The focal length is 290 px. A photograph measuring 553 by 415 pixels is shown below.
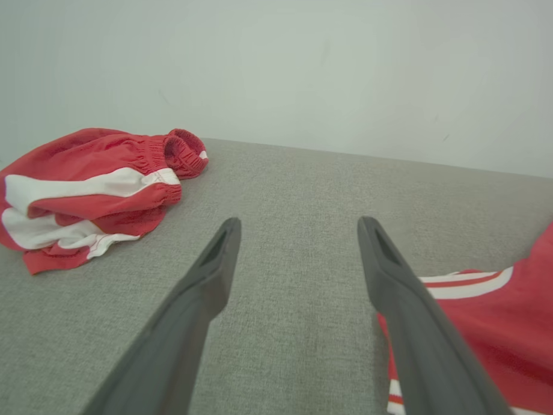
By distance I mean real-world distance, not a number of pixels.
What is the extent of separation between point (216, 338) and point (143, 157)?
199 mm

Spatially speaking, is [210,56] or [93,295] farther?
[210,56]

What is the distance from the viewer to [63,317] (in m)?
0.197

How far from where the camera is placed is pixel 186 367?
0.226ft

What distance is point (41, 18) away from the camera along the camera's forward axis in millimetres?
558

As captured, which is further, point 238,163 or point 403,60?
point 403,60

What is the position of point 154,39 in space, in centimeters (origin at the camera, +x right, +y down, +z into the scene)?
(-22.6, -31.3, 55.6)

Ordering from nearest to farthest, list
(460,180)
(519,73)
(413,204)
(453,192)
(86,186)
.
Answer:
(86,186) → (413,204) → (453,192) → (460,180) → (519,73)

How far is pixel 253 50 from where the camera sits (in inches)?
21.48

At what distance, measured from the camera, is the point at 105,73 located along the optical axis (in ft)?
1.950

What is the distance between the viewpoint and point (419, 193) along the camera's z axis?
333 mm

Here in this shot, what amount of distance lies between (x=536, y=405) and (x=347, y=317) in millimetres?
115

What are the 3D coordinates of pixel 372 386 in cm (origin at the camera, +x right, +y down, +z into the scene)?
(5.6, 10.5, 16.0)

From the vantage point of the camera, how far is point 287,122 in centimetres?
60.1

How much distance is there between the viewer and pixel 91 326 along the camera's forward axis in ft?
0.627

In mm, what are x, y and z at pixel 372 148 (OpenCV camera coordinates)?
(205, -125, 604)

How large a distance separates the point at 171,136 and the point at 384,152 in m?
0.442

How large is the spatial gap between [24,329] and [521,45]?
2.515ft

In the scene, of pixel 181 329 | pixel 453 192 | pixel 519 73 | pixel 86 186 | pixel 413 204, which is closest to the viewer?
pixel 181 329

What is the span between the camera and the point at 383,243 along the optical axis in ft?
0.298

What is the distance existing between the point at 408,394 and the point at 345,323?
0.139 meters

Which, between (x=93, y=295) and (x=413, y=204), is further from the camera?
(x=413, y=204)

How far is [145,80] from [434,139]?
59.8cm
